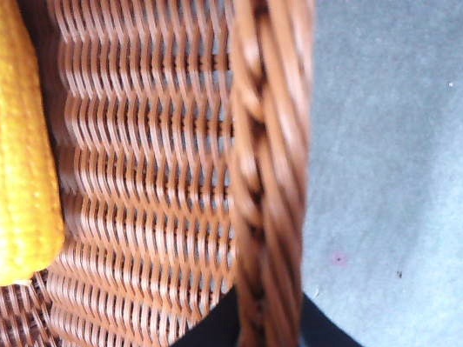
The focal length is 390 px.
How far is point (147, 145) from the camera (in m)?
0.176
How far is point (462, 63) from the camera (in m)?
0.213
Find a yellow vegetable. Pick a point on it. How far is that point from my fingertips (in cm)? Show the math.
Where the fingertips would meet: at (272, 301), depth ≈ 12.3 cm
Yellow vegetable: at (23, 225), depth ≈ 18.5 cm
Ahead = object depth - fingertip depth = 18.5 - 12.3 = 6.2 cm
Right of the fingertips ≈ -11.6 cm
Down from the fingertips ≈ -2.1 cm
Distance = √(ahead² + right² + down²) = √(6.2² + (-11.6)² + (-2.1)²) = 13.3 cm
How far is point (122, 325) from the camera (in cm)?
19.8
